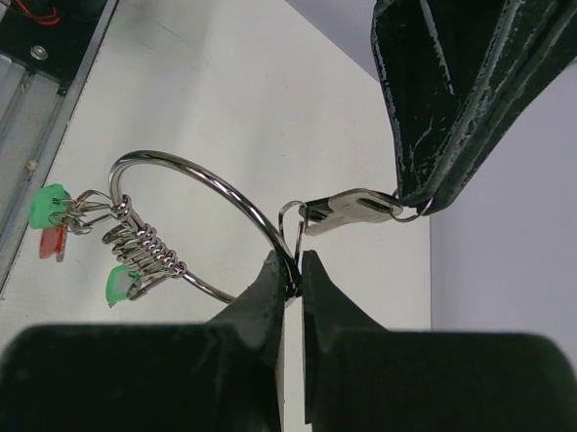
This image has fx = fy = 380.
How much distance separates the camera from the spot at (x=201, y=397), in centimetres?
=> roughly 3.1 centimetres
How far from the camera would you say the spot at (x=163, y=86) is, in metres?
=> roughly 0.467 metres
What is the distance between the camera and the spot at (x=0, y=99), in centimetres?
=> roughly 35.5 centimetres
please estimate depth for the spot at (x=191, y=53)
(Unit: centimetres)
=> roughly 50.5 centimetres
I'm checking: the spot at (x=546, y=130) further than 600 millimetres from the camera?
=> yes
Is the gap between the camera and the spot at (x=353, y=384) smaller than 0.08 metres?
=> yes
